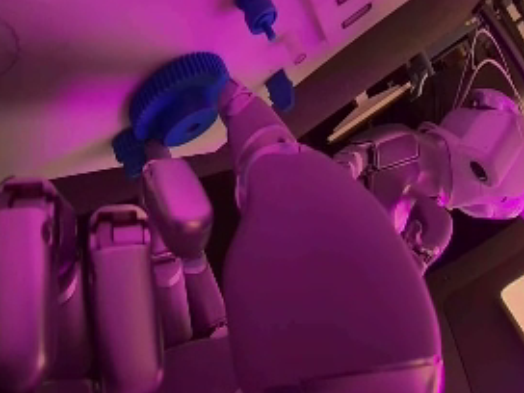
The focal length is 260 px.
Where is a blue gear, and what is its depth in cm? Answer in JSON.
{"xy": [178, 103], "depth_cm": 13.4}
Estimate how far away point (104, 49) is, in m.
0.091
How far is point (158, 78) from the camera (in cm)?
12.4
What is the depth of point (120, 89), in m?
0.119
